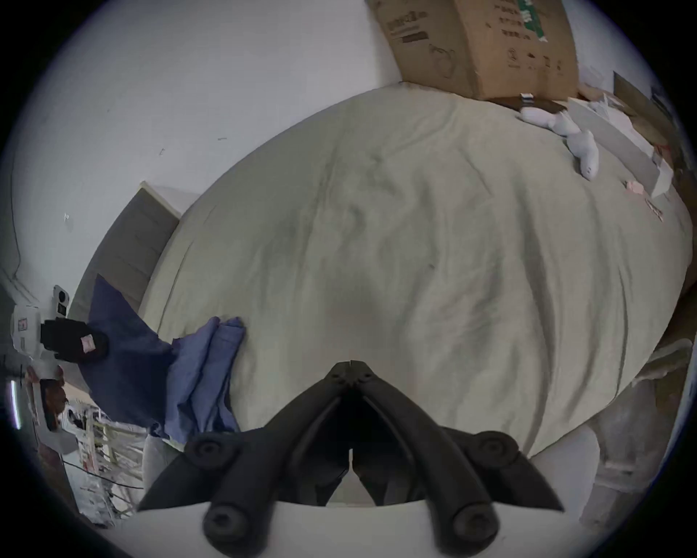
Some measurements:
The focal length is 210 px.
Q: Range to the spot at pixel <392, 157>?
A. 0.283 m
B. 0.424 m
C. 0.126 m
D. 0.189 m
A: A.
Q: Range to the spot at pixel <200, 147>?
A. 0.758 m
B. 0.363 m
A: A.
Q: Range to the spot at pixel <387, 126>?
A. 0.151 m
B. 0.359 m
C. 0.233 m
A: B.
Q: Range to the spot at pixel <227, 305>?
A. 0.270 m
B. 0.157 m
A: A.
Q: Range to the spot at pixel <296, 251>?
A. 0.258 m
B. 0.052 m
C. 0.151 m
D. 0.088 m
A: A.
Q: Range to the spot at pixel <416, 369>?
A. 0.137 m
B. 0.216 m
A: A.
